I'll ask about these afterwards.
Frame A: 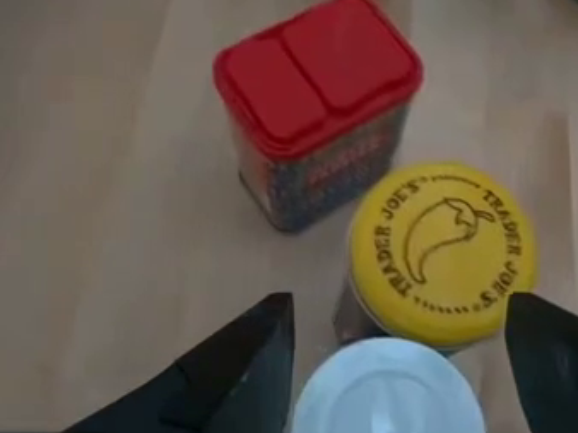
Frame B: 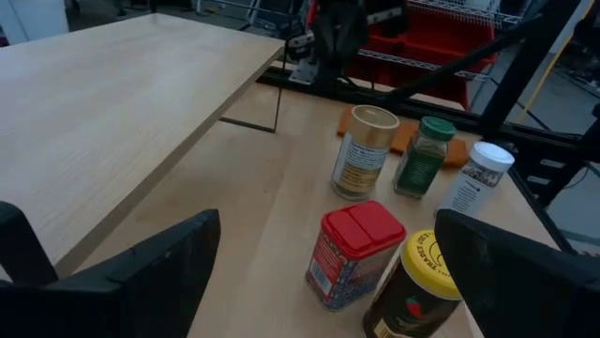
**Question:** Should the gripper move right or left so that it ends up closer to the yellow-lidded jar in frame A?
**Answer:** right

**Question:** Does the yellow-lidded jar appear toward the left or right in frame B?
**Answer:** right

